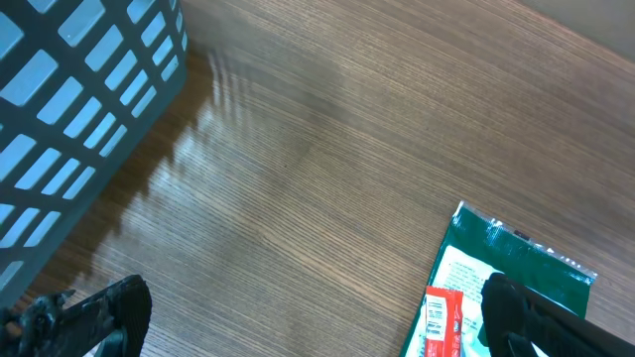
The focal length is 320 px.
Question: For alignment with the green package, would you move the gripper left or right?
Answer: Right

Question: The green package: still ahead of the fingertips after they advance 7 centimeters in the direction they face? True or false?
Answer: True

